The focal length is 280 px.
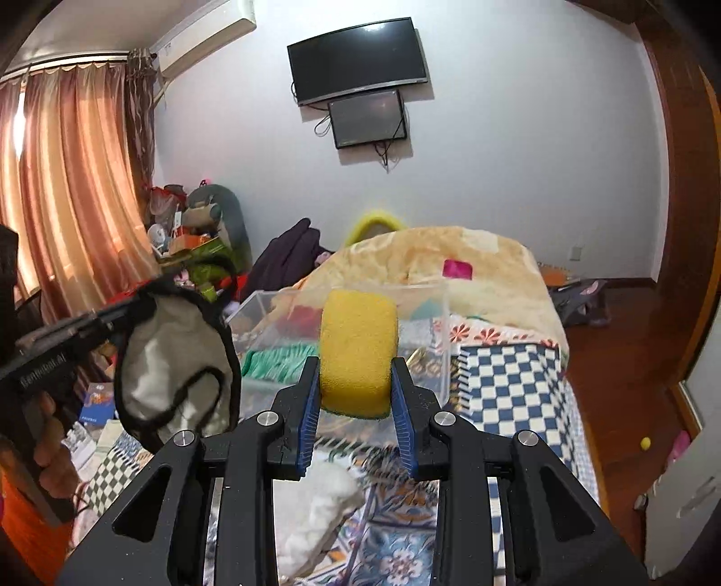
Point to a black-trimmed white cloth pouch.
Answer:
(176,361)

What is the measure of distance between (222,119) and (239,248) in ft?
3.086

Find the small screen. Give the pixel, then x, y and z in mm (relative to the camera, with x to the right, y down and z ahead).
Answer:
(367, 118), at (81, -950, 1247)

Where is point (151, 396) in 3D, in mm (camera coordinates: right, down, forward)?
(-129, 63, 137)

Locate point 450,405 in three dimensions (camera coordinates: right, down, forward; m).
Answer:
(0.094, 0.102, 0.243)

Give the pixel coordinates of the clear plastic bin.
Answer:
(293, 331)

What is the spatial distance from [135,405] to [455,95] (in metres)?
1.671

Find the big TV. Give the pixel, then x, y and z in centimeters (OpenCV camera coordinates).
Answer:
[358, 59], at (3.4, -127.9, 107.6)

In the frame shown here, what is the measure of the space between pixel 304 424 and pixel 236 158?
1.957m

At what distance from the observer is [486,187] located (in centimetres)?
133.3

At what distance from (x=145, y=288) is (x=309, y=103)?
1.567 m

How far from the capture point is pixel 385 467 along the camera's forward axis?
0.658ft

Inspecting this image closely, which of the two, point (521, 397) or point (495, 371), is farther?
point (495, 371)

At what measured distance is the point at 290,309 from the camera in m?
0.368

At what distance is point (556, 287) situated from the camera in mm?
1122

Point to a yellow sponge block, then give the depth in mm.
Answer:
(358, 352), 117 mm

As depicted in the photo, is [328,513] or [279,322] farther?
[279,322]

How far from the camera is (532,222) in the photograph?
1.344m

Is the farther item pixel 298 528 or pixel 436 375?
pixel 436 375

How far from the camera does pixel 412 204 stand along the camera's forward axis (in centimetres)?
150.0

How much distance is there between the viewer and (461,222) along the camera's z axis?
1477 mm

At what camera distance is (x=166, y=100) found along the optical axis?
1.422 m
